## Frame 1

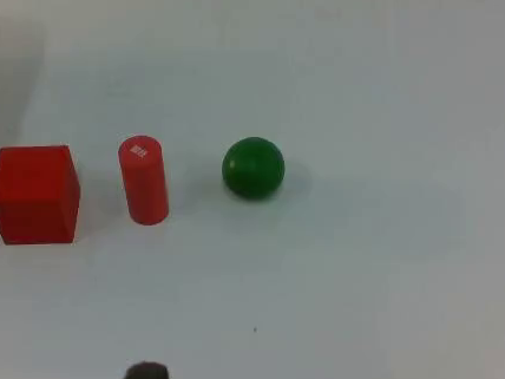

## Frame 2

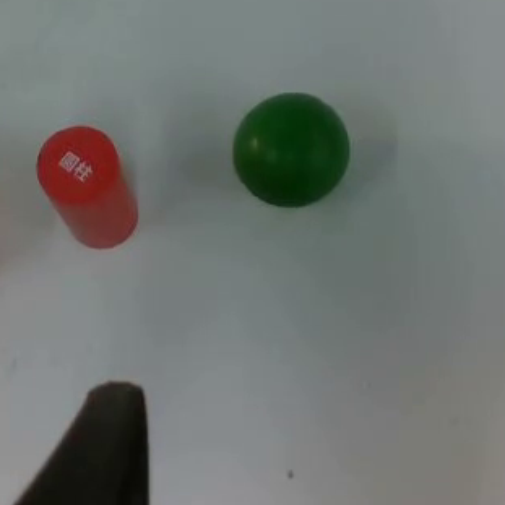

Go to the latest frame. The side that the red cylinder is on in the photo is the left.
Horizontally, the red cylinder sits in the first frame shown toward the left.
